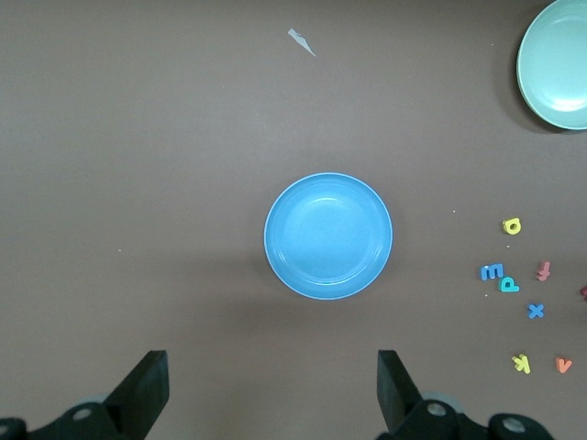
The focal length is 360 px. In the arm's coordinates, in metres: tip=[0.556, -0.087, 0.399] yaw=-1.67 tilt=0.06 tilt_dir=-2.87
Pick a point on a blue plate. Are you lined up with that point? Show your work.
Blue plate: at (328, 231)
Where the gripper would land: (284, 227)
Error right in the image ≈ 0.070 m
Error up in the image ≈ -0.008 m
Image right, in the arm's axes = (cos(yaw), sin(yaw)) = (cos(-1.67), sin(-1.67)) = (-0.099, -0.995)
Image up, in the arm's axes = (-sin(yaw), cos(yaw)) = (0.995, -0.099)
Move = error right × image right + error up × image up = 0.070 × (-0.099, -0.995) + (-0.008) × (0.995, -0.099) = (-0.015, -0.069) m
New position = tip + move = (0.556, -0.087) + (-0.015, -0.069) = (0.541, -0.156) m
Distance to move = √((-0.015)² + (-0.069)²) = 0.071 m
Lined up (within 0.02 m)? 0.071 ≥ 0.02, so no
